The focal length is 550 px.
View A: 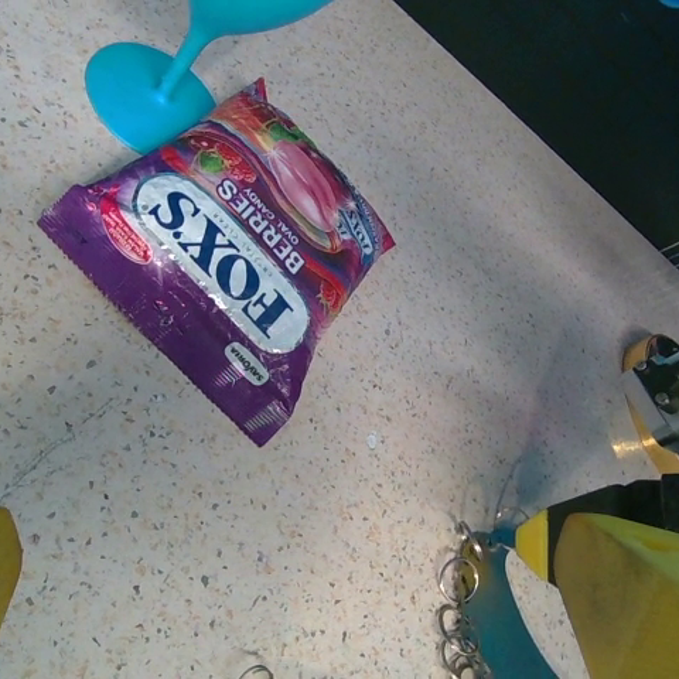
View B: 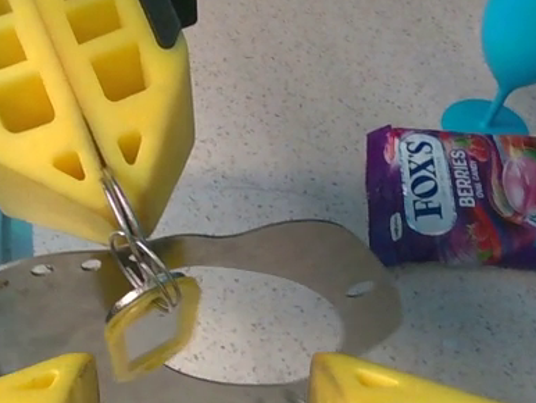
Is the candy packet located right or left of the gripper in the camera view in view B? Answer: right
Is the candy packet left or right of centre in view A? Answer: left
